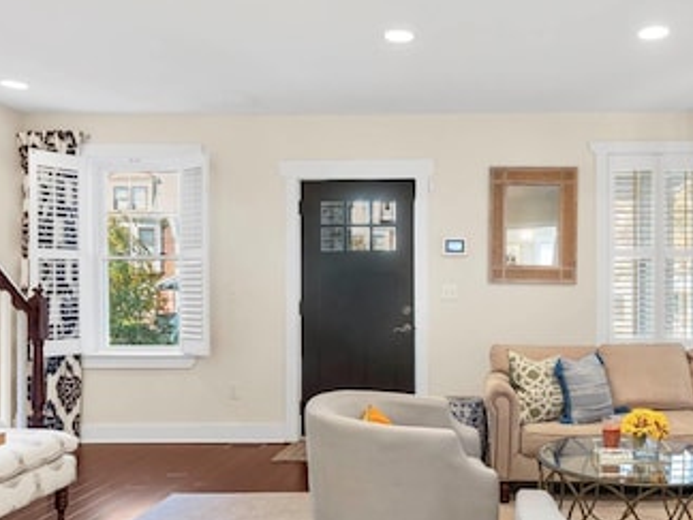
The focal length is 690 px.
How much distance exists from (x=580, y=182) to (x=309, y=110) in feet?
7.13

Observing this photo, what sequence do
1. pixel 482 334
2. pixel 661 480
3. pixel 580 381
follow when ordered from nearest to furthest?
pixel 661 480, pixel 580 381, pixel 482 334

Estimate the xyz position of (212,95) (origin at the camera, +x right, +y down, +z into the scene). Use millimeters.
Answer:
(-907, -1159, 5300)

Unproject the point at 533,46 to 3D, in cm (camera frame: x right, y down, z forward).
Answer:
(107, -121, 390)

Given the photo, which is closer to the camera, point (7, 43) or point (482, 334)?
point (7, 43)

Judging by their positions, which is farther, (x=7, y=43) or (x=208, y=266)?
(x=208, y=266)

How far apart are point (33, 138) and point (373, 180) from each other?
260cm

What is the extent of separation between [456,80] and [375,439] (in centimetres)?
281

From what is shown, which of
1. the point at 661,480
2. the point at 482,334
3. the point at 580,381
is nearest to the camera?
the point at 661,480

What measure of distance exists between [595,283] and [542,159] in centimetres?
106

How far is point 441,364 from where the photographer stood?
5.42m

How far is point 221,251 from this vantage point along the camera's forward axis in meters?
5.85

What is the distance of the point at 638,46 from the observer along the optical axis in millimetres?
3788

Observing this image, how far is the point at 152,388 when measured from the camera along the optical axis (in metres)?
5.87

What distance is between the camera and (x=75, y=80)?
5.07 metres

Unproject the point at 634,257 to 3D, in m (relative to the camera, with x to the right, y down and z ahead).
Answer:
(2.23, -0.03, 5.12)

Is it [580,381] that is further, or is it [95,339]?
[95,339]

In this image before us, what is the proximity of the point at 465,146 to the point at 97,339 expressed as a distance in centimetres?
331

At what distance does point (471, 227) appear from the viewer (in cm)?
541

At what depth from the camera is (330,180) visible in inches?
226

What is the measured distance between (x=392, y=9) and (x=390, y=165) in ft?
6.83

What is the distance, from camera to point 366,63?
4.38 metres

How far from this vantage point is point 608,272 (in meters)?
5.13
